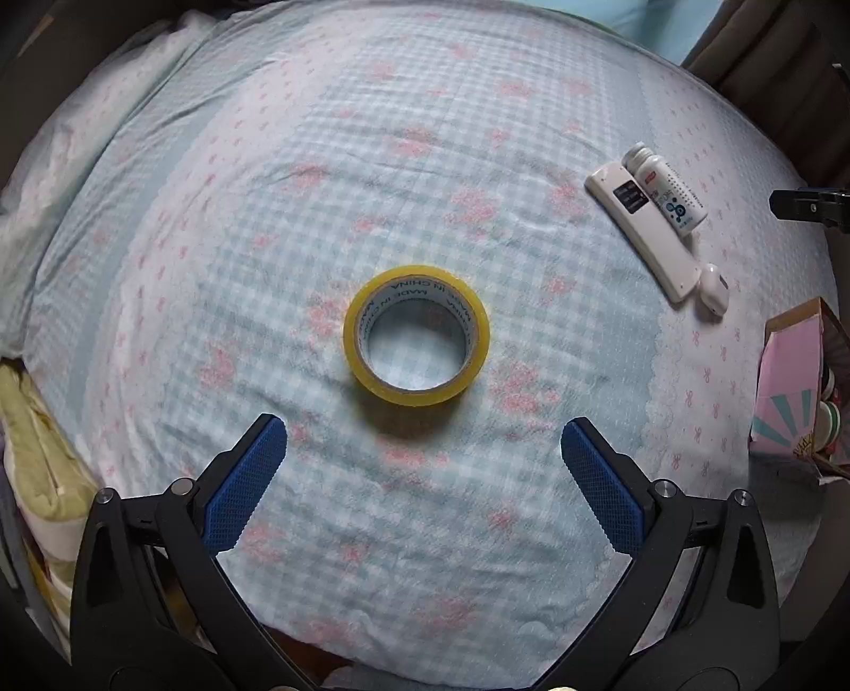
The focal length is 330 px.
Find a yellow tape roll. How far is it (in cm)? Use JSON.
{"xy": [414, 281], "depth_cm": 22.8}
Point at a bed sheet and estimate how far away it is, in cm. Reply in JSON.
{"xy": [323, 145], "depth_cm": 29.9}
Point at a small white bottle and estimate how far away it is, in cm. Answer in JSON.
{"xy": [683, 209], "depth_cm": 23.6}
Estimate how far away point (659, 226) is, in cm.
25.4
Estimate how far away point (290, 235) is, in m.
0.275
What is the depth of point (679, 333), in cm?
24.6
